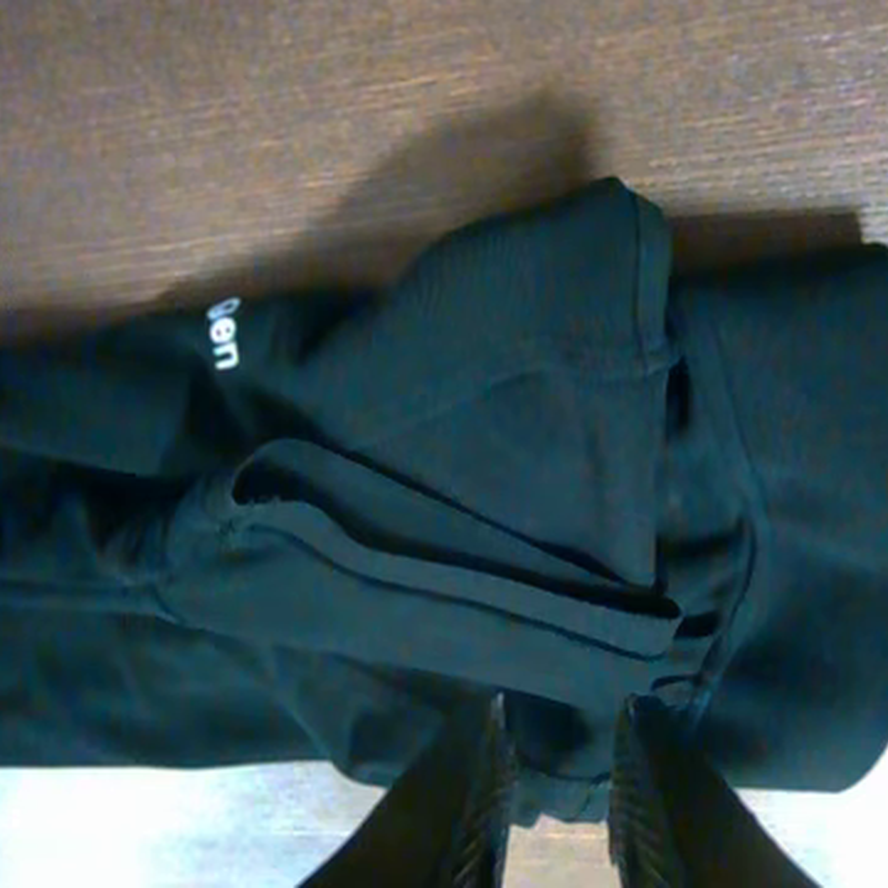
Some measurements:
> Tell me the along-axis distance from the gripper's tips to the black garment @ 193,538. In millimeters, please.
Approx. 134mm.
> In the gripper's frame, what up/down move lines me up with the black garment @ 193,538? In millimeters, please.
It's 56mm down.
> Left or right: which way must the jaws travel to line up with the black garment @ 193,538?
My answer: left.
